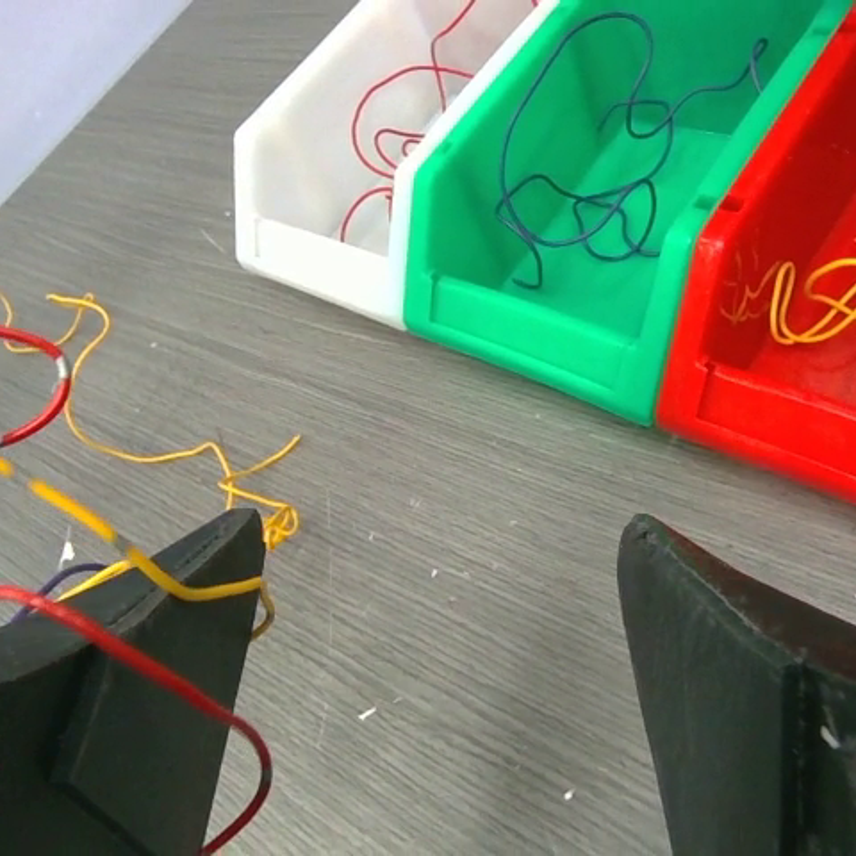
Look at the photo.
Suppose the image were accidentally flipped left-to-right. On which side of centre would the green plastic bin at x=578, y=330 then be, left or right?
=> left
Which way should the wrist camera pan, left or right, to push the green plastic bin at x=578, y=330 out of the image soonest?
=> left
